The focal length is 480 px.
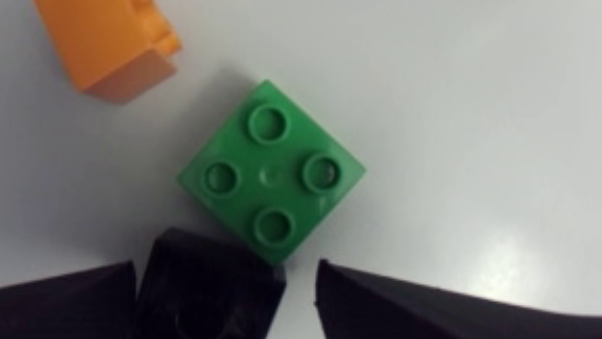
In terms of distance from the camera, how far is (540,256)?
0.433 ft

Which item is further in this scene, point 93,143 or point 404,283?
point 93,143

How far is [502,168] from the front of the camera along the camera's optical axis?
13.0cm

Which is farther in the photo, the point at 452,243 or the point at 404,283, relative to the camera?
the point at 452,243

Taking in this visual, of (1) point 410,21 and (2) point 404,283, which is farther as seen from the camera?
(1) point 410,21

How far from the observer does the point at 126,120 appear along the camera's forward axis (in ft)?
0.402

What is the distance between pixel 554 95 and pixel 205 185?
0.106 metres

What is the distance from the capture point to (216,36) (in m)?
0.123

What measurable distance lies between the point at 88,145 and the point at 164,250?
4.1 centimetres

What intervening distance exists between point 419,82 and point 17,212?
0.397ft

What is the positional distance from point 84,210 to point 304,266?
0.206ft

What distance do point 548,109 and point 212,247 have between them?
0.345ft

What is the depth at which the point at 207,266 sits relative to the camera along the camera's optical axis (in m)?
0.105

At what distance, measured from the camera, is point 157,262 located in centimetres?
10.5

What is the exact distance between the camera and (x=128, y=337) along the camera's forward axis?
0.345 ft

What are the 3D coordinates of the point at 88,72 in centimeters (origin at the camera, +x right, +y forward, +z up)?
(-4.4, 9.2, 2.1)

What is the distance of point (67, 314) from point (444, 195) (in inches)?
3.91

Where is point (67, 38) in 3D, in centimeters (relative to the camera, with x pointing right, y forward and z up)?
(-5.0, 9.1, 2.8)

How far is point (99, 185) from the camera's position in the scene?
0.403ft

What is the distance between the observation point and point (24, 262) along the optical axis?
122 millimetres

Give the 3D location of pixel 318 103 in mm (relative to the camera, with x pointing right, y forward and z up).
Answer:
(5, 126, 17)
